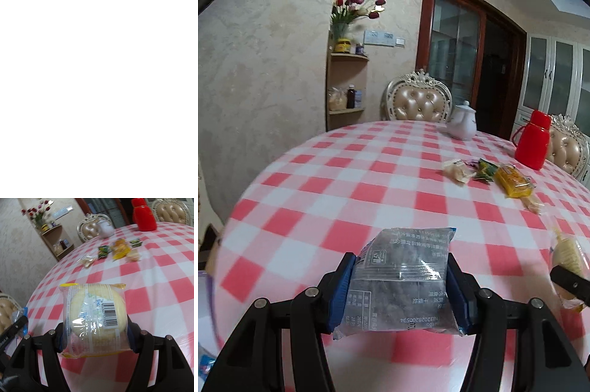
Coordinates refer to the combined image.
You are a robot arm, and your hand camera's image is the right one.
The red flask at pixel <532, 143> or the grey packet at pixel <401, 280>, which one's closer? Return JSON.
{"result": "grey packet"}
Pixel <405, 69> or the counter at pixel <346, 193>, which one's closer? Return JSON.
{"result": "counter at pixel <346, 193>"}
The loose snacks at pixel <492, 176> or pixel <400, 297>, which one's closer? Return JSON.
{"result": "pixel <400, 297>"}
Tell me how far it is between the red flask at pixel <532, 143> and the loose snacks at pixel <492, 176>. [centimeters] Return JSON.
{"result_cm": 32.6}
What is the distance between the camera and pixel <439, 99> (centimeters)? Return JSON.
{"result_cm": 122.0}
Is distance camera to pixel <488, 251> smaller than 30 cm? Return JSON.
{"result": true}
